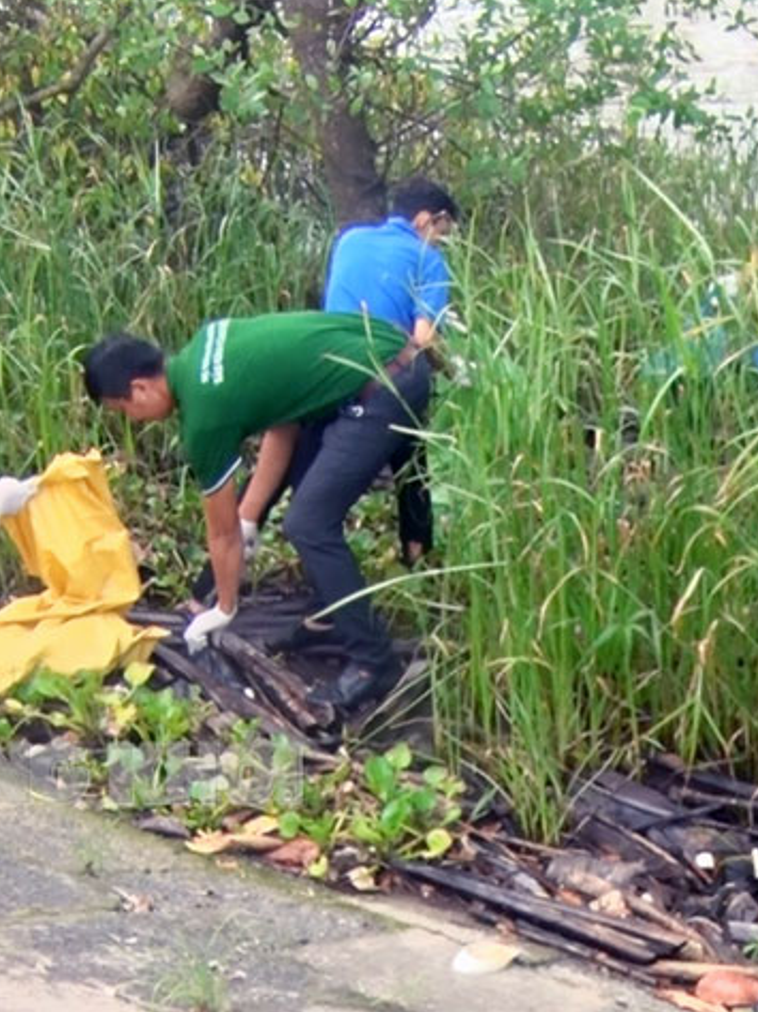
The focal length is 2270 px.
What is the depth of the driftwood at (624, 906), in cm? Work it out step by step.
Edges: (555, 871), (713, 951)
Real size ≈ 39.3 cm
Size in the image = √((713 - 555)² + (951 - 871)²) = 177 px
Distance = focal length × real size / size in the image = 2270 × 39.3 / 177 = 504.0 cm
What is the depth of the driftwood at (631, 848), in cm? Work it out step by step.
Edges: (572, 826), (707, 881)
Real size ≈ 34.2 cm
Size in the image = √((707 - 572)² + (881 - 826)²) = 146 px
Distance = focal length × real size / size in the image = 2270 × 34.2 / 146 = 531.7 cm
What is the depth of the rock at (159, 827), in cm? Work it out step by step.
Edges: (135, 820), (190, 832)
Real size ≈ 13.5 cm
Size in the image = √((190 - 135)² + (832 - 820)²) = 56 px
Distance = focal length × real size / size in the image = 2270 × 13.5 / 56 = 547.2 cm
